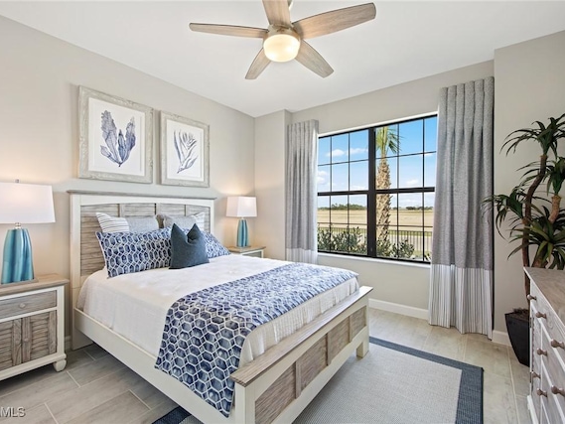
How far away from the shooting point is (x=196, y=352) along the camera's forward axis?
148cm

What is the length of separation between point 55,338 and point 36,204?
105cm

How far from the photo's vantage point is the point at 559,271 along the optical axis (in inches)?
68.2

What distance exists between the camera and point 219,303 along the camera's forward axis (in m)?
1.65

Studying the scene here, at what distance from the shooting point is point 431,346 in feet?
8.92

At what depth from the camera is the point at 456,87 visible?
3095 millimetres

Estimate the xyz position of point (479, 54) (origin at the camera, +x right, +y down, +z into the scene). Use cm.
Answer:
(194, -156, 285)

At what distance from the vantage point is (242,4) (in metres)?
2.10

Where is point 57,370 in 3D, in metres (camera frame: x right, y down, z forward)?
(-1.79, 1.26, 2.18)

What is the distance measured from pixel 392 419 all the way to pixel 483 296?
1828 mm

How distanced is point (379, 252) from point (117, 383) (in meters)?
3.18

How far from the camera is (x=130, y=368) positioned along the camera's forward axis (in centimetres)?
210

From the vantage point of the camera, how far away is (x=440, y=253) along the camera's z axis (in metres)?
3.18

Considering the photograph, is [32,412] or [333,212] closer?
[32,412]

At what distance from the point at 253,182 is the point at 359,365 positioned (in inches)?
124

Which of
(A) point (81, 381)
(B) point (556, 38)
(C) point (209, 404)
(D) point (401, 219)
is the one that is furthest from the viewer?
(D) point (401, 219)

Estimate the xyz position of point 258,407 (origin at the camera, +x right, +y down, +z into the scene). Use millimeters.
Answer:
(-117, 947, 1363)

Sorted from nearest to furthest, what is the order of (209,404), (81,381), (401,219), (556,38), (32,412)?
(209,404) → (32,412) → (81,381) → (556,38) → (401,219)

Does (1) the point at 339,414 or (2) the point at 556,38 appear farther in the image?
(2) the point at 556,38

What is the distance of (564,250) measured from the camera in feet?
7.46

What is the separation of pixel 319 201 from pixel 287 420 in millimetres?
3153

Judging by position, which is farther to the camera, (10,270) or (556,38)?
(556,38)

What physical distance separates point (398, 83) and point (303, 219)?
2.13 metres
